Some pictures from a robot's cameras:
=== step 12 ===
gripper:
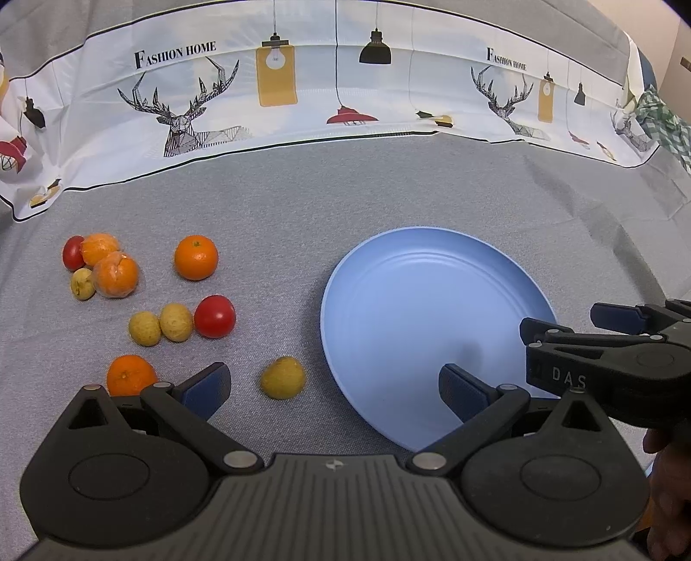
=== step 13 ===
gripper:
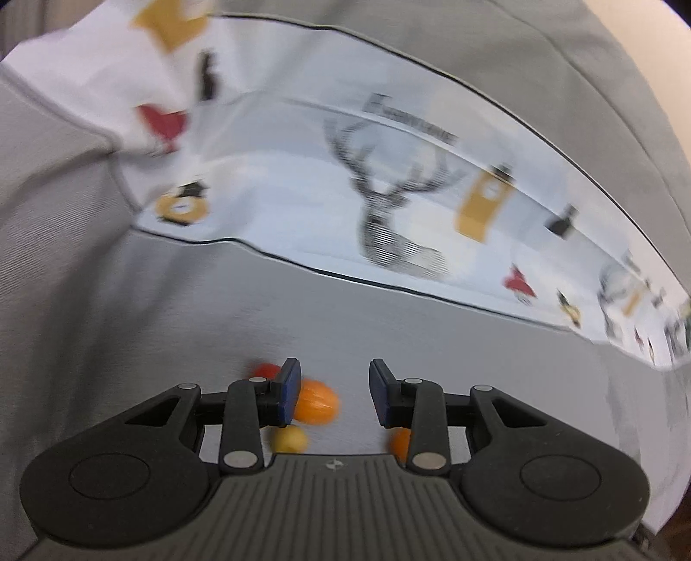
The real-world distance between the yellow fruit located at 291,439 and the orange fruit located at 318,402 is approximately three centimetres.
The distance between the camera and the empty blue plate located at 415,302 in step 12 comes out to twenty-six centimetres.
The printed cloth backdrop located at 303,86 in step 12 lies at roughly forty-five centimetres from the camera.
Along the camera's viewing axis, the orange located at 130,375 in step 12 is seventeen centimetres out.
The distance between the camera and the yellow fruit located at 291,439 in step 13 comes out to twenty-one centimetres.
